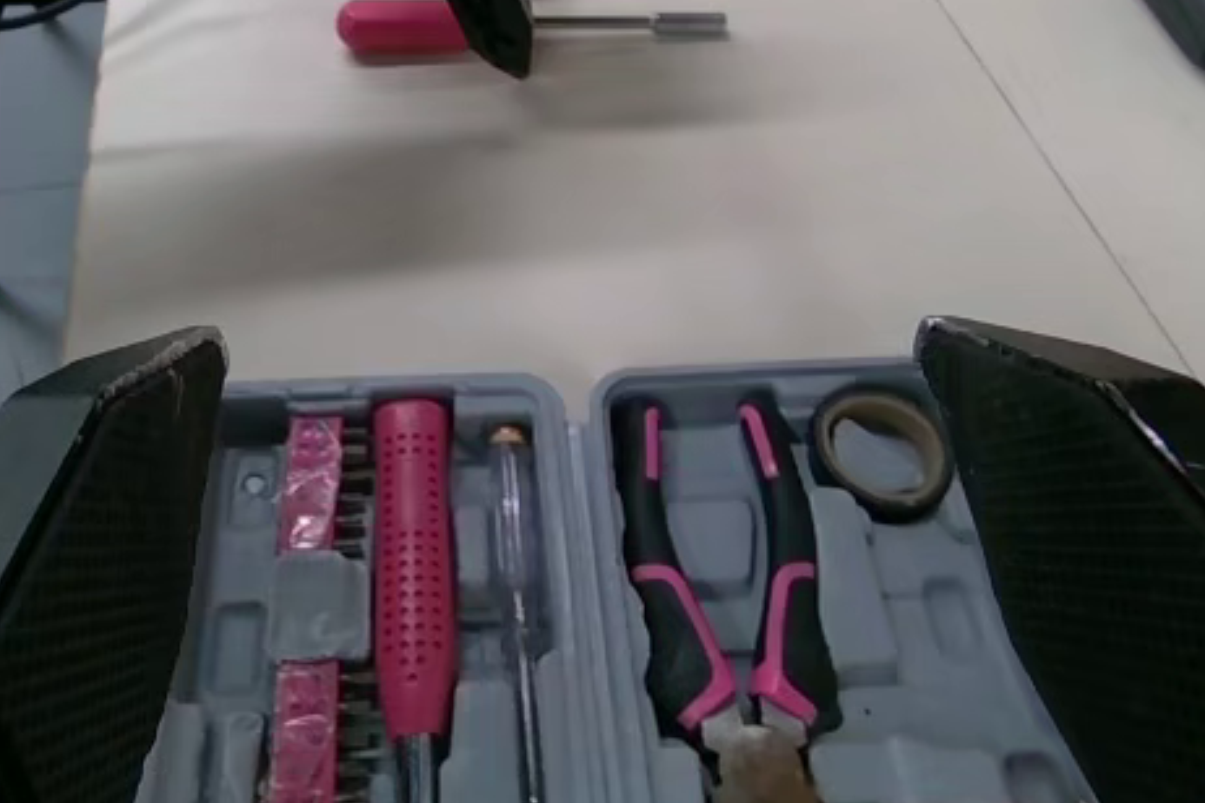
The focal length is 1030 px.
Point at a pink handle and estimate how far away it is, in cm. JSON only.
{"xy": [413, 428], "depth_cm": 31.8}
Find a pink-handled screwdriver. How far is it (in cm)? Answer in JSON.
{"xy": [384, 24], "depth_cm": 44.4}
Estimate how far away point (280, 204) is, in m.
0.405
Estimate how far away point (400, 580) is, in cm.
28.8
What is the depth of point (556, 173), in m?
0.414
